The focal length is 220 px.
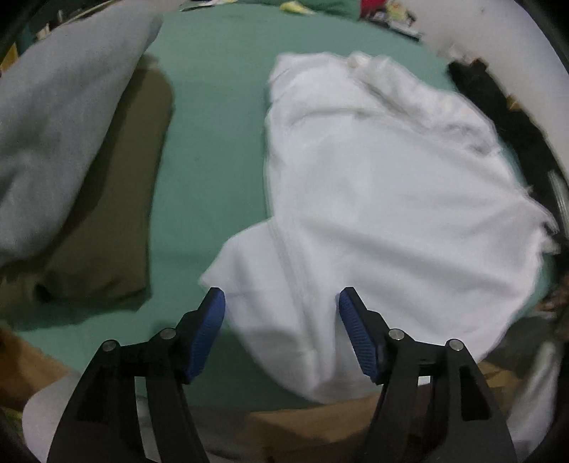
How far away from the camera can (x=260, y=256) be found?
121 millimetres

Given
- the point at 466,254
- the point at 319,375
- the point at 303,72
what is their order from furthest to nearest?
1. the point at 303,72
2. the point at 466,254
3. the point at 319,375

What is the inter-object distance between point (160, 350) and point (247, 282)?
0.063 metres

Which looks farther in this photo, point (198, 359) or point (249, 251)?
point (249, 251)

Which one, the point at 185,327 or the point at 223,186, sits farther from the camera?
the point at 223,186

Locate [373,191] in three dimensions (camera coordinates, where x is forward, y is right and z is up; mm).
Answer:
(141, 64, 30)

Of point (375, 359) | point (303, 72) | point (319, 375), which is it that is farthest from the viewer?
point (303, 72)

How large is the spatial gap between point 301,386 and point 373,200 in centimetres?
12.6

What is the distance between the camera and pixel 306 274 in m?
0.117

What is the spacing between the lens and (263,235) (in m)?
0.124

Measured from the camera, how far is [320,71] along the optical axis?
0.183 m

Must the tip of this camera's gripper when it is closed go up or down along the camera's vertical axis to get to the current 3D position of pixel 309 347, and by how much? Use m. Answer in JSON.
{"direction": "down", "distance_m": 0.026}

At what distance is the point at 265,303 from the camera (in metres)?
0.113

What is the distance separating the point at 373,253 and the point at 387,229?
0.064 feet

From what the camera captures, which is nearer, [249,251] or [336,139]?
[249,251]

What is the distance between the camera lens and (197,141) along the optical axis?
0.470ft

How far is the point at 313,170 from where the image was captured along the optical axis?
143mm

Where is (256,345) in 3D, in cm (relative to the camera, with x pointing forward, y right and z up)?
(11.1, -1.4, -6.1)

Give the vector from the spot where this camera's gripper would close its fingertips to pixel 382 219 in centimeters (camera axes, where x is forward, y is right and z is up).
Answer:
(0.3, 6.6, 4.5)

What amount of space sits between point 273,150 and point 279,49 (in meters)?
0.244

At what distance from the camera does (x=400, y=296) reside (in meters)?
0.119

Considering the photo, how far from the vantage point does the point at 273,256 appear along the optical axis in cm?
12.1

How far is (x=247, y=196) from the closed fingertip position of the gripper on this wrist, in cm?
6.2

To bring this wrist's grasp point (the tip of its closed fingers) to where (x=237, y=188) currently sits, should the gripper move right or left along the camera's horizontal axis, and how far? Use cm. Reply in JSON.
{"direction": "left", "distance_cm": 2.7}

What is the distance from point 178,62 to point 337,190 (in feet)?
0.905

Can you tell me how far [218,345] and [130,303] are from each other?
0.059 meters

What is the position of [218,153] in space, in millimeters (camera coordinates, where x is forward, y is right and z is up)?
(141, -44, 57)
